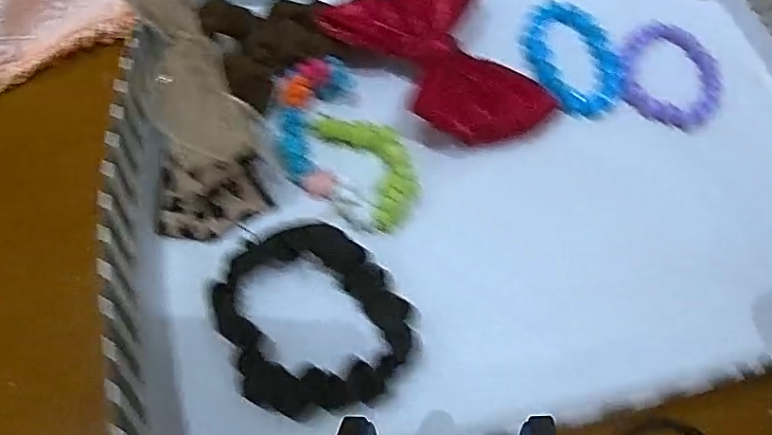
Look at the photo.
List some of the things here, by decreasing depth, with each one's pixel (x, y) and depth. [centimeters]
1. purple beaded bracelet: [629, 51]; 26.2 cm
2. blue beaded bracelet: [534, 45]; 25.3 cm
3. colorful beaded bracelet: [326, 79]; 21.6 cm
4. green beaded bracelet: [395, 193]; 20.5 cm
5. black scrunchie: [265, 383]; 16.8 cm

